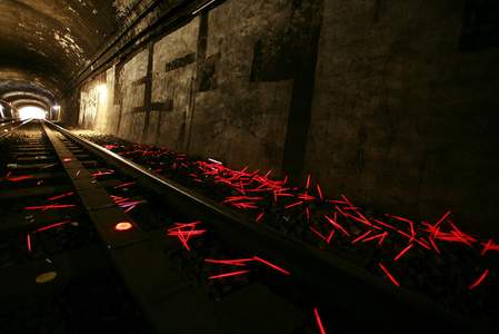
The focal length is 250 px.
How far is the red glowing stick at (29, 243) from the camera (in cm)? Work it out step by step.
Endpoints: (28, 232), (29, 252)
Real span ≈ 13.2 cm
Span in the image = √((29 − 28)² + (252 − 232)²) = 20 px
Distance = focal length × real span / span in the image = 250 × 13.2 / 20 = 165.0 cm
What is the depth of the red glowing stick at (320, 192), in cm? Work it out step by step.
Endpoints: (317, 184), (322, 200)
Real span ≈ 21.2 cm
Span in the image = √((322 − 317)² + (200 − 184)²) = 17 px
Distance = focal length × real span / span in the image = 250 × 21.2 / 17 = 311.8 cm
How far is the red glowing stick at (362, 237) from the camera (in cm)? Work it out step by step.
Endpoints: (351, 243), (372, 230)
Real span ≈ 19.6 cm
Span in the image = √((372 − 351)² + (243 − 230)²) = 25 px
Distance = focal length × real span / span in the image = 250 × 19.6 / 25 = 196.0 cm
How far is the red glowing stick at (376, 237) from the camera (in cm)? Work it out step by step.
Endpoints: (362, 242), (388, 232)
Real span ≈ 22.3 cm
Span in the image = √((388 − 362)² + (242 − 232)²) = 28 px
Distance = focal length × real span / span in the image = 250 × 22.3 / 28 = 199.1 cm
